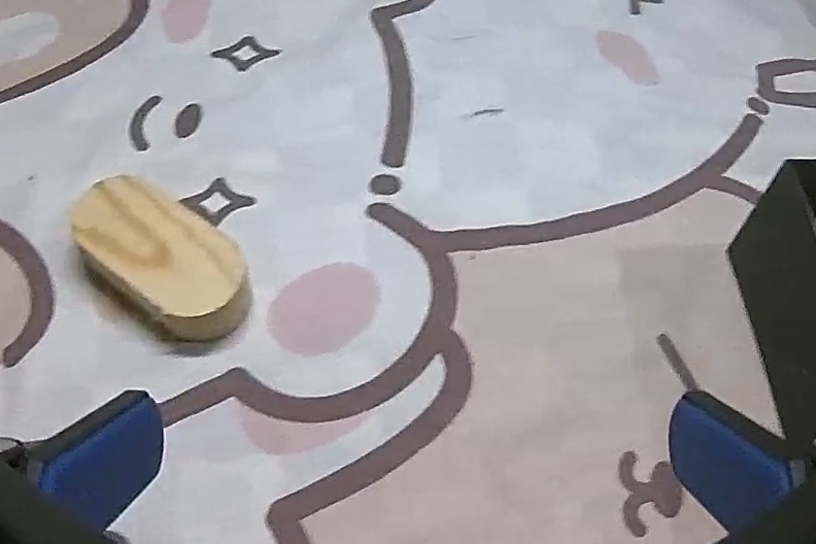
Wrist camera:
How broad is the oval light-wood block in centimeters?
Around 4.8 centimetres across.
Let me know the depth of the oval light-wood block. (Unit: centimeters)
It's about 31.3 centimetres away.
